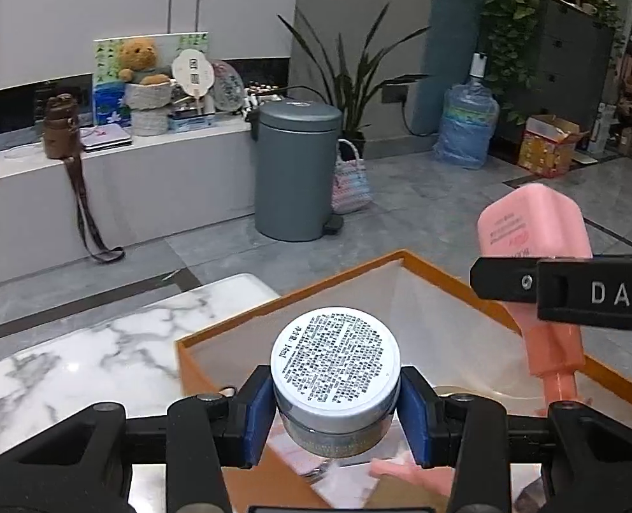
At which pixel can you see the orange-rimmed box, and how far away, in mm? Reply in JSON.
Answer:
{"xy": [237, 327], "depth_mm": 303}

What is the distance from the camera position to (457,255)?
4.884ft

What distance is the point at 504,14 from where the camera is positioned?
6.827 feet

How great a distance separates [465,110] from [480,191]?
0.447 m

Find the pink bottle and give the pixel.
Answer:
(537,247)

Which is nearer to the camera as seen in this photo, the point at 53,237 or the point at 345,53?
the point at 53,237

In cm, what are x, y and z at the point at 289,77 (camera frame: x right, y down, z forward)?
(-10.6, -68.7, 173.8)

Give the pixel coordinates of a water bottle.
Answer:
(467, 126)

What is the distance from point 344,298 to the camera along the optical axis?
369 mm

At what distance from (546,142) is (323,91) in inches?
49.58

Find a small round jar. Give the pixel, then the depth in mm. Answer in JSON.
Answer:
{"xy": [336, 381], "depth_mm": 126}

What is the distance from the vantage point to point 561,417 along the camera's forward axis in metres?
0.086

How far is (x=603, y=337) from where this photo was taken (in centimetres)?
117.2

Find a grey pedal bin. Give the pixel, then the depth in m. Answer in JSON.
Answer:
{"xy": [298, 171], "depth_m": 1.352}

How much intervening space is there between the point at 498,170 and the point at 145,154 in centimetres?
176.2

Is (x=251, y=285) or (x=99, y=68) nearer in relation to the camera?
(x=251, y=285)

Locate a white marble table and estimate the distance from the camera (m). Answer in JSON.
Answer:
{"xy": [21, 387], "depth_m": 0.362}

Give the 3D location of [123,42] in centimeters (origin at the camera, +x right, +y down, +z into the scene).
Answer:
(-59.3, -65.1, 126.9)

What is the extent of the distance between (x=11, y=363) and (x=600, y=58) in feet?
11.145

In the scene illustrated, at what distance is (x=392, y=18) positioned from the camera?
1.880 meters

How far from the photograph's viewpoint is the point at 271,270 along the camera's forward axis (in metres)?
1.322

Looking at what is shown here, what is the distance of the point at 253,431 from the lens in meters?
0.106
